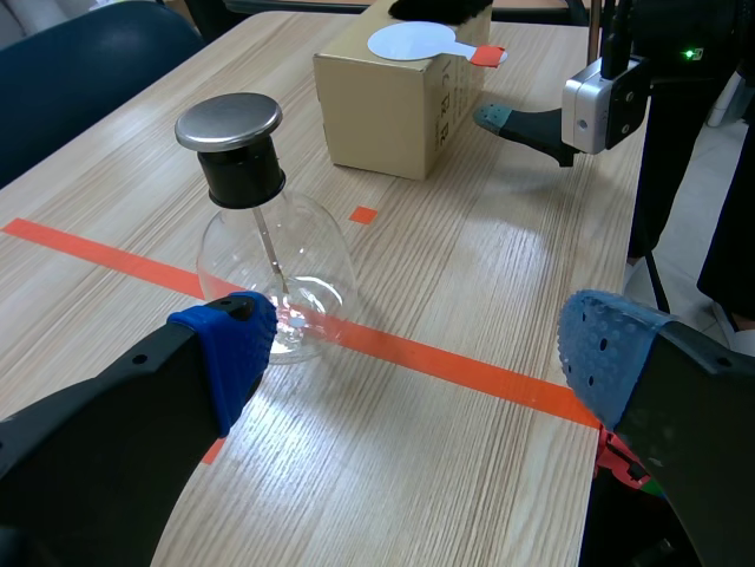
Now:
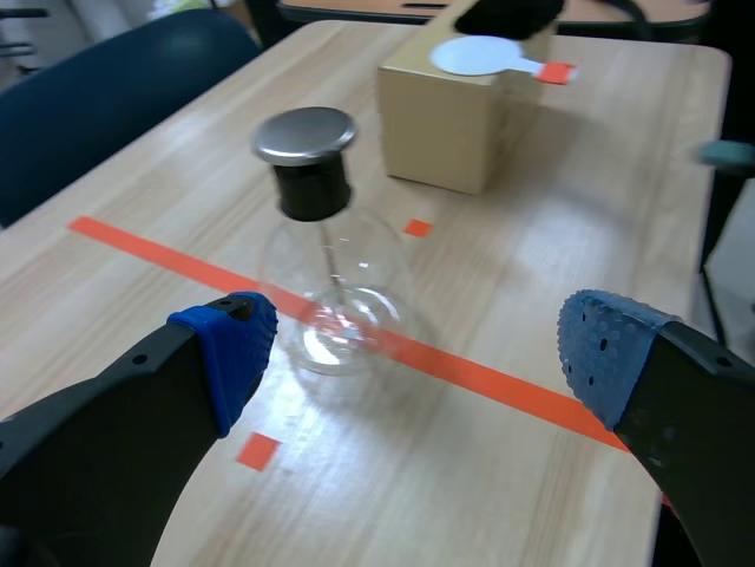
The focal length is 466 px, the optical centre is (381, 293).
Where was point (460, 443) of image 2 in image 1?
[407, 422]
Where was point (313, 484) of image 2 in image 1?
[261, 473]
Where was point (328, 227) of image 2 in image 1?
[262, 214]
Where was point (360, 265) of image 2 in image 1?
[299, 251]
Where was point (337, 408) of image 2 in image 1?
[286, 396]
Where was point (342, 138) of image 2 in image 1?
[269, 122]
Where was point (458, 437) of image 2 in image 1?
[405, 417]
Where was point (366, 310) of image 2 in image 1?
[312, 298]
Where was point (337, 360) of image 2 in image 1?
[285, 349]
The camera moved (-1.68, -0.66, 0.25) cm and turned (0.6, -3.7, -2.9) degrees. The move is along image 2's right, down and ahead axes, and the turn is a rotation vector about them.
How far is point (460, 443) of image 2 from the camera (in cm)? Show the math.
In image 1: (407, 422)
Lens distortion: small
With the camera's turn undone = (407, 422) rotated by (-0.6, 3.7, 2.9) degrees = (431, 430)
Parallax in x = 431 - 460 = -29 px
Pixels from centre = 431 - 381 = 50 px
Depth = (focal length * move right - pixels from centre * move ahead) / parallax = (466 * (-1.68) - 50 * 0.25) / (-29) = (-782.88 - 12.5) / (-29) = -795.38 / (-29) = 27.4 cm
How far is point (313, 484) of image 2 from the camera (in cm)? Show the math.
In image 1: (261, 473)
Lens distortion: small
With the camera's turn undone = (261, 473) rotated by (-0.6, 3.7, 2.9) degrees = (283, 470)
Parallax in x = 283 - 313 = -30 px
Pixels from centre = 283 - 381 = -98 px
Depth = (focal length * move right - pixels from centre * move ahead) / parallax = (466 * (-1.68) - (-98) * 0.25) / (-30) = (-782.88 - (-24.5)) / (-30) = -758.38 / (-30) = 25.3 cm
